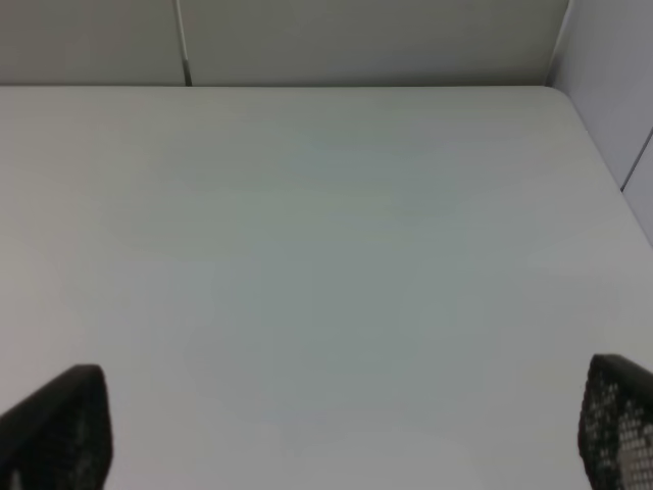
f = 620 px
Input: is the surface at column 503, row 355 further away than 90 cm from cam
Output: nope
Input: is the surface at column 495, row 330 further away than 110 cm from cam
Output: nope
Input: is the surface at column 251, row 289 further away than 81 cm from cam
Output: nope
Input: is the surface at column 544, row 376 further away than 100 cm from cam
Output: nope
